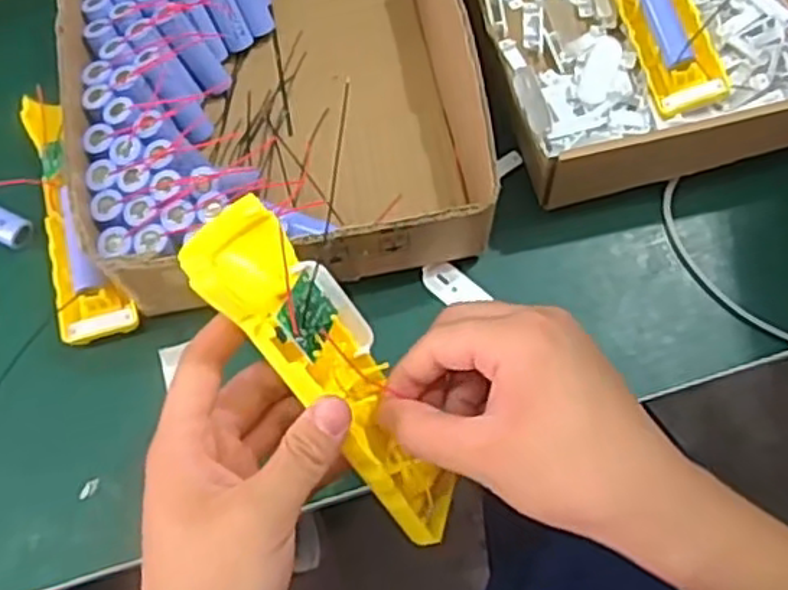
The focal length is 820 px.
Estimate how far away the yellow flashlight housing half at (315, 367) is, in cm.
34.4
